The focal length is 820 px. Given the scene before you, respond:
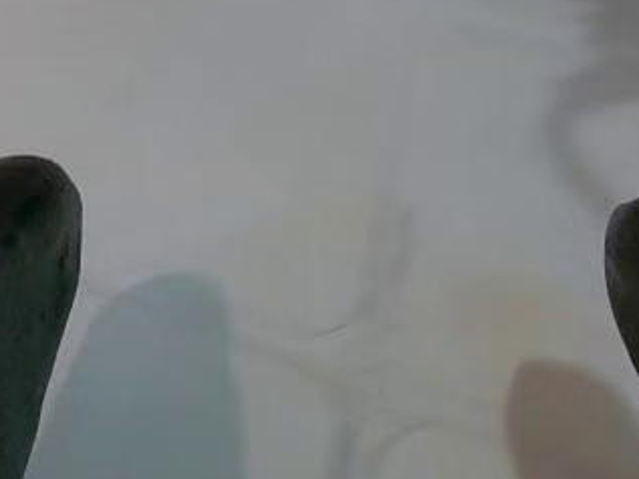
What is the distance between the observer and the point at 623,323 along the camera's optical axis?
0.339ft

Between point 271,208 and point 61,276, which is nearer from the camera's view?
point 61,276

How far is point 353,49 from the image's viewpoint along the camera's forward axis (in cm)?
18.7

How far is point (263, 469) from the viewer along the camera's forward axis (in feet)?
0.357

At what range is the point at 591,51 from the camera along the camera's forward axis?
19.6 centimetres

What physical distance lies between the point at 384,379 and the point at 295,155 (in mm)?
52

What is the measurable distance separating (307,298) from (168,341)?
0.023 metres

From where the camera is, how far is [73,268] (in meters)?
0.108

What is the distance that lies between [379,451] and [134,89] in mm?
92

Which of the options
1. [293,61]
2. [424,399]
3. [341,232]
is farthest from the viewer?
[293,61]

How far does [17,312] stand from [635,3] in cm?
19.3

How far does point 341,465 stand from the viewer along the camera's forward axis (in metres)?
0.111

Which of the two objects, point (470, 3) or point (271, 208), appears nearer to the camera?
point (271, 208)

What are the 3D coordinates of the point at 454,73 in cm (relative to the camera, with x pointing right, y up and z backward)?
(3.0, 3.8, -18.4)

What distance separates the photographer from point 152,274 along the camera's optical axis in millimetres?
131

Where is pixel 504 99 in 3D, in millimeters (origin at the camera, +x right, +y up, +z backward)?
(40, 31, -178)

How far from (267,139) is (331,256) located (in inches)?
1.30

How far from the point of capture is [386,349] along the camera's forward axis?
0.413ft

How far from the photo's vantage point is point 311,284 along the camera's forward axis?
13.4 cm

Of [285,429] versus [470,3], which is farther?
[470,3]

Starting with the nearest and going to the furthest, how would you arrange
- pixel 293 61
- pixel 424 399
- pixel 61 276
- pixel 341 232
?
pixel 61 276
pixel 424 399
pixel 341 232
pixel 293 61

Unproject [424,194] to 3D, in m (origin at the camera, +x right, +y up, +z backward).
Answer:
(0.019, 0.009, -0.152)
